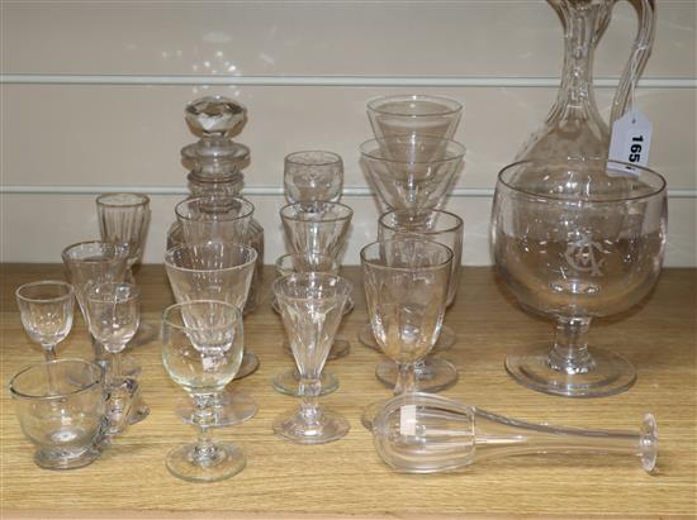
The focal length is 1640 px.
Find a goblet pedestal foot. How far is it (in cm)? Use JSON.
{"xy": [567, 382], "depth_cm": 127.9}
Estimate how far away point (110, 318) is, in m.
1.221
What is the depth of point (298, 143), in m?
1.472
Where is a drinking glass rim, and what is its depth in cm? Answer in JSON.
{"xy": [586, 199], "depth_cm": 128.2}
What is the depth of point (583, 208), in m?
1.248
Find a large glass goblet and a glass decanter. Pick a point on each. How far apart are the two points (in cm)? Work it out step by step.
Large glass goblet: at (578, 261), depth: about 127.4 cm
Glass decanter: at (218, 167), depth: about 138.5 cm
Difference in the image plane: about 29.9 cm
Depth difference = 138.5 - 127.4 = 11.1 cm
Straight-line distance = sqrt(difference in the image plane^2 + depth difference^2) = sqrt(29.9^2 + 11.1^2) = 31.9 cm
